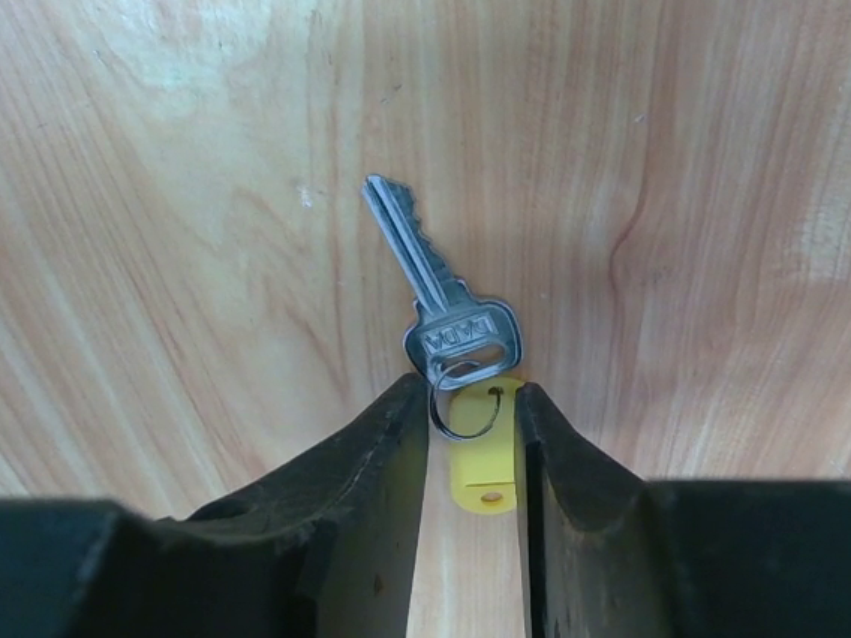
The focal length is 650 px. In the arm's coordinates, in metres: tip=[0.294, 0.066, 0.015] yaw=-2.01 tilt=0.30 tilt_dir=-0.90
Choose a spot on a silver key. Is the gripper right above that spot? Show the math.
Silver key: at (466, 333)
Going straight down, the gripper lands at: (468, 391)
Gap right in the image: about 0.000 m
Gap up in the image: about 0.018 m
Image right, in the arm's axes = (cos(yaw), sin(yaw)) = (cos(-2.01), sin(-2.01)) = (-0.425, -0.905)
Image up, in the arm's axes = (-sin(yaw), cos(yaw)) = (0.905, -0.425)
Move = gap right * image right + gap up * image up = 0.000 * (-0.425, -0.905) + 0.018 * (0.905, -0.425) = (0.016, -0.008) m
New position = tip + move = (0.294, 0.066) + (0.016, -0.008) = (0.310, 0.058) m
Distance to move = sqrt(0.016^2 + (-0.008)^2) = 0.018 m
Lined up (within 0.02 m)? 0.018 < 0.02, so yes
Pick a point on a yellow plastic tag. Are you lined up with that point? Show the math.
Yellow plastic tag: at (480, 459)
Going straight down, the gripper lands at: (468, 391)
Gap right in the image: about 0.003 m
Gap up in the image: about -0.020 m
Image right, in the arm's axes = (cos(yaw), sin(yaw)) = (cos(-2.01), sin(-2.01)) = (-0.425, -0.905)
Image up, in the arm's axes = (-sin(yaw), cos(yaw)) = (0.905, -0.425)
Move = gap right * image right + gap up * image up = 0.003 * (-0.425, -0.905) + (-0.020) * (0.905, -0.425) = (-0.019, 0.006) m
New position = tip + move = (0.294, 0.066) + (-0.019, 0.006) = (0.275, 0.072) m
Distance to move = sqrt((-0.019)^2 + 0.006^2) = 0.01992 m
Lined up (within 0.02 m)? 0.01992 < 0.02, so yes
